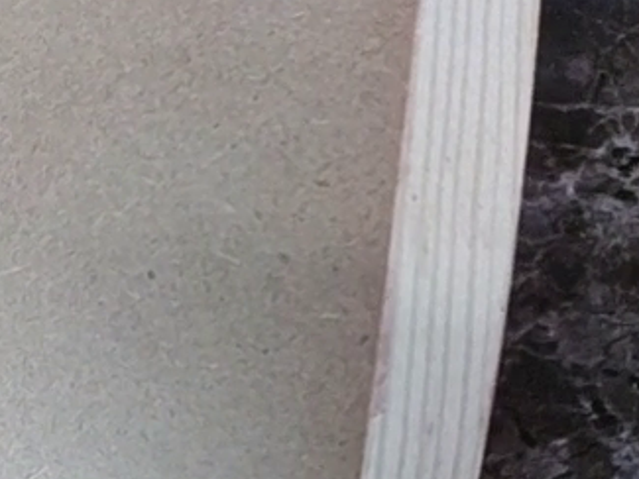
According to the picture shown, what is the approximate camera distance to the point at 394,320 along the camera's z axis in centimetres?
7.6

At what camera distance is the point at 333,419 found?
90 millimetres

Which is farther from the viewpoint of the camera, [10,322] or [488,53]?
[10,322]

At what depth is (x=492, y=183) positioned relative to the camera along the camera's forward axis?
0.076 metres

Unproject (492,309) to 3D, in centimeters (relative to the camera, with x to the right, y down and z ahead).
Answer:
(2.0, 0.8, 7.5)

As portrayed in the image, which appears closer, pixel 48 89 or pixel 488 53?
pixel 488 53

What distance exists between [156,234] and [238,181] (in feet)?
0.047

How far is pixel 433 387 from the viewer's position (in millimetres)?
76

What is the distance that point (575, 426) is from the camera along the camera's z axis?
90mm

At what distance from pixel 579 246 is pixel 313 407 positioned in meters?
0.044

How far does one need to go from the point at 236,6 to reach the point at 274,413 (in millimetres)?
59

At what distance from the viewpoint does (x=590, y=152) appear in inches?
3.57

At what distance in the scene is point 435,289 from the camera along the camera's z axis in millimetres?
76

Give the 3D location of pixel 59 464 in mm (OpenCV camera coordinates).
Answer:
(-41, 34, 96)

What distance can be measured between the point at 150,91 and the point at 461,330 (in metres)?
0.056

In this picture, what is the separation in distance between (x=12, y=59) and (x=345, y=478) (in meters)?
0.084

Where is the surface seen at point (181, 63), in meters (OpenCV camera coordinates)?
(-0.020, -0.026, 0.095)

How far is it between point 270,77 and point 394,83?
1.7cm

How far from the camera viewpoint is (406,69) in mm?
90

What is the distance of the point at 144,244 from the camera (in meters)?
0.095
